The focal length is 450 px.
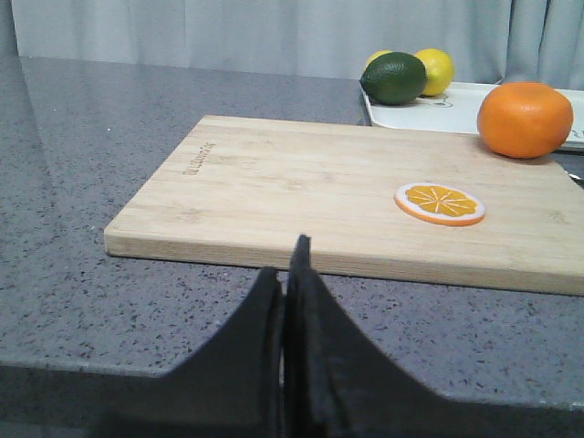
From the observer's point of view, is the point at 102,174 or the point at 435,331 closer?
the point at 435,331

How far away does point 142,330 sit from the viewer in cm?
21.1

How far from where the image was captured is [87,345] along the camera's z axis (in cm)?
20.2

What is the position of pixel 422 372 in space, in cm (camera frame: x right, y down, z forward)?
(5.6, 7.6, 19.6)

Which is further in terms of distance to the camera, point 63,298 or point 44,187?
point 44,187

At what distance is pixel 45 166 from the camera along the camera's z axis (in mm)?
376

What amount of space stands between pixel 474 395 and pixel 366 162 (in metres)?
0.218

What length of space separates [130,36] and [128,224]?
1.985 ft

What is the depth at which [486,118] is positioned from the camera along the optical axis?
1.305ft

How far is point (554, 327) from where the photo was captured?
228 mm

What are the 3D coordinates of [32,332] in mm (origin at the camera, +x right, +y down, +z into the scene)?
(-119, 61, 207)

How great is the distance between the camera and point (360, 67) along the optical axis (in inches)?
30.01

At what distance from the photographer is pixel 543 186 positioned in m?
0.349

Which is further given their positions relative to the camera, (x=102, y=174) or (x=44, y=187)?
(x=102, y=174)

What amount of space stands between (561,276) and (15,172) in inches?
15.51

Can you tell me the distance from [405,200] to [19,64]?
2.345 feet

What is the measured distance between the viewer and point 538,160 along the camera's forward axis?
40.5cm

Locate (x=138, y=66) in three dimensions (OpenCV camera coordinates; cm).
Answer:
(-26.7, -22.9, 77.7)

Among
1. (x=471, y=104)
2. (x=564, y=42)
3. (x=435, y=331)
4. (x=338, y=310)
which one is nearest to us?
(x=338, y=310)

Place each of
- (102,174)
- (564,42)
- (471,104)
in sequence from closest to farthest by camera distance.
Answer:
(102,174), (471,104), (564,42)

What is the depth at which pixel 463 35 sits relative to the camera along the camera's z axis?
2.413 ft

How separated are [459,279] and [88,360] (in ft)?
0.631

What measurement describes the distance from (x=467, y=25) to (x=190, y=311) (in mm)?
690
